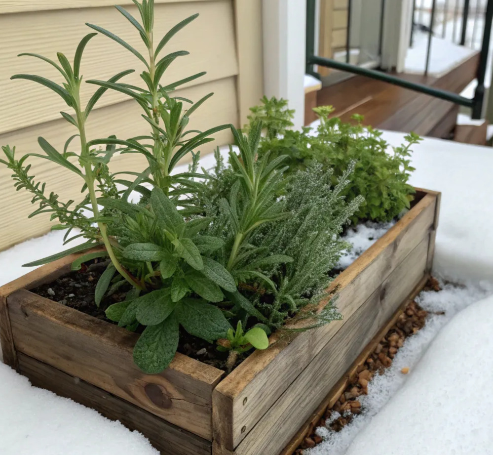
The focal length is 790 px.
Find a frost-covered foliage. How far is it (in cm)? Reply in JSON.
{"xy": [286, 241], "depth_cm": 119.7}
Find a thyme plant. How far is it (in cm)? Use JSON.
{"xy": [339, 156], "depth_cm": 143.6}
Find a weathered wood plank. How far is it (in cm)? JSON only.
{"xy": [307, 342], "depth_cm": 114.5}
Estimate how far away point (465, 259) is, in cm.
161.9
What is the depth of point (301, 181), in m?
1.289
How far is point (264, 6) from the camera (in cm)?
195.7
